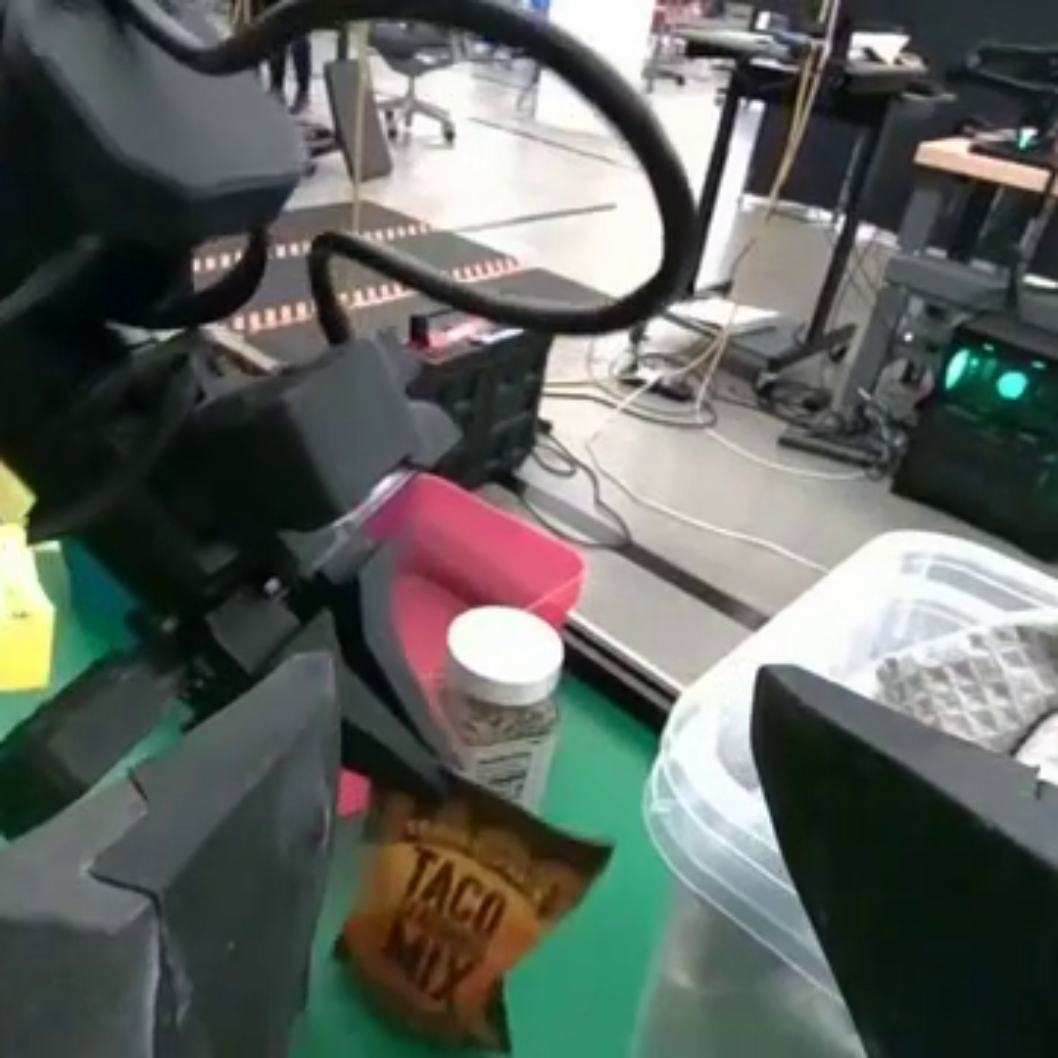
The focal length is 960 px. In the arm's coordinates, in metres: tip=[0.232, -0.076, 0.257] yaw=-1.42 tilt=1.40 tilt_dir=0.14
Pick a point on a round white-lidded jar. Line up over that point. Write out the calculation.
Round white-lidded jar: at (504, 697)
Spot straight below the gripper: below the picture
Offset right in the picture ≈ 0.017 m
Offset up in the picture ≈ 0.192 m
Picture right, in the arm's axes = (cos(yaw), sin(yaw)) = (cos(-1.42), sin(-1.42)) = (0.150, -0.989)
Picture up, in the arm's axes = (-sin(yaw), cos(yaw)) = (0.989, 0.150)
Move = offset right * picture right + offset up * picture up = 0.017 * (0.150, -0.989) + 0.192 * (0.989, 0.150) = (0.192, 0.012) m
Goal = tip + move = (0.232, -0.076) + (0.192, 0.012) = (0.424, -0.064) m
Distance to move = sqrt(0.192^2 + 0.012^2) = 0.192 m
Already lined up (within 0.02 m)? 0.192 >= 0.02, so no
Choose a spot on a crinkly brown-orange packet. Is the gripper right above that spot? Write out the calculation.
Crinkly brown-orange packet: at (454, 894)
Spot straight below the gripper: below the picture
Offset right in the picture ≈ 0.001 m
Offset up in the picture ≈ 0.120 m
Picture right, in the arm's axes = (cos(yaw), sin(yaw)) = (cos(-1.42), sin(-1.42)) = (0.150, -0.989)
Picture up, in the arm's axes = (-sin(yaw), cos(yaw)) = (0.989, 0.150)
Move = offset right * picture right + offset up * picture up = 0.001 * (0.150, -0.989) + 0.120 * (0.989, 0.150) = (0.119, 0.017) m
Goal = tip + move = (0.232, -0.076) + (0.119, 0.017) = (0.351, -0.059) m
Distance to move = sqrt(0.119^2 + 0.017^2) = 0.120 m
Lined up (within 0.02 m)? 0.120 >= 0.02, so no
